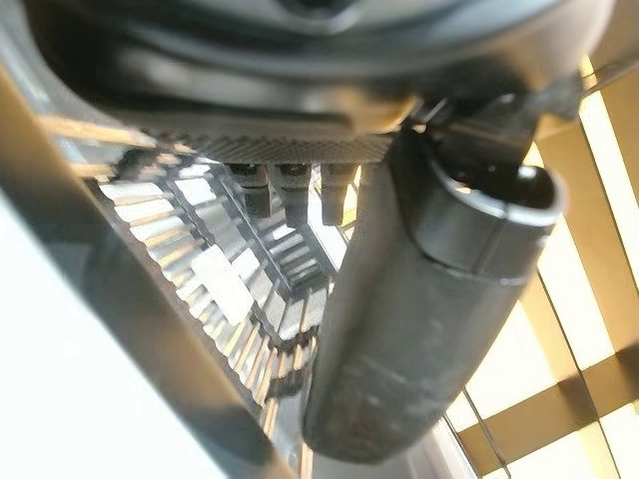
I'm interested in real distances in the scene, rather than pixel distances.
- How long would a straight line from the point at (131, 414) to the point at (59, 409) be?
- 33mm
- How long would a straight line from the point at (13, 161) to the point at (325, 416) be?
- 112mm
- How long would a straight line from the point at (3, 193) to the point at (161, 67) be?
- 68mm
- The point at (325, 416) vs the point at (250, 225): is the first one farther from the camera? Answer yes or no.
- no
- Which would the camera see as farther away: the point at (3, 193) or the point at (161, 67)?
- the point at (3, 193)
